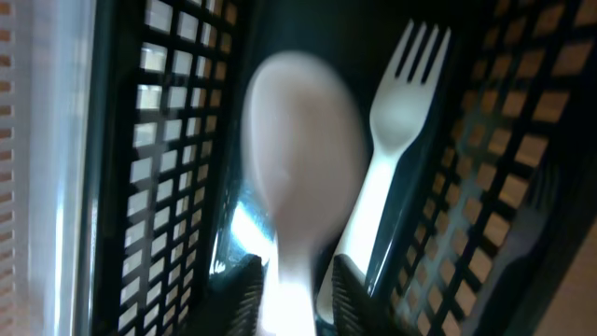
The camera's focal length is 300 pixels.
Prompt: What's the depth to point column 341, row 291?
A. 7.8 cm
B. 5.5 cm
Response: A. 7.8 cm

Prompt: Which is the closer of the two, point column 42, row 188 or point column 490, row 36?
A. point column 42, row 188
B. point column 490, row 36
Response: B. point column 490, row 36

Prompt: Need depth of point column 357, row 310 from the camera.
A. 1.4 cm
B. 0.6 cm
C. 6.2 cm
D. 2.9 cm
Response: C. 6.2 cm

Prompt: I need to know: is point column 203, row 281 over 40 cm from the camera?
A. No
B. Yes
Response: A. No

